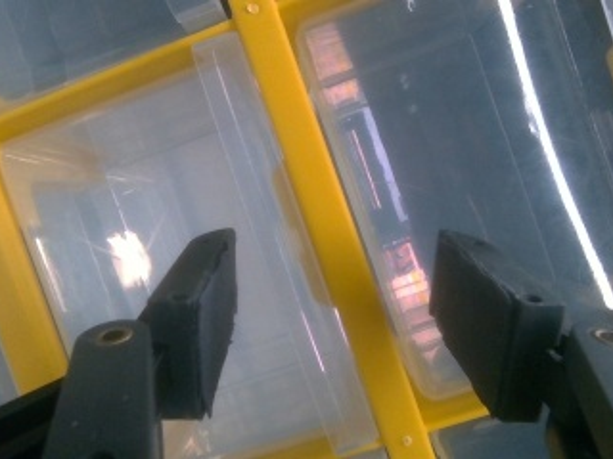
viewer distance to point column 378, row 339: 111 millimetres
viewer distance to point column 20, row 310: 116 millimetres
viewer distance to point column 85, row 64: 120 millimetres
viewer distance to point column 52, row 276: 125 millimetres
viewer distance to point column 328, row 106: 117 millimetres
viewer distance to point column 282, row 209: 111 millimetres
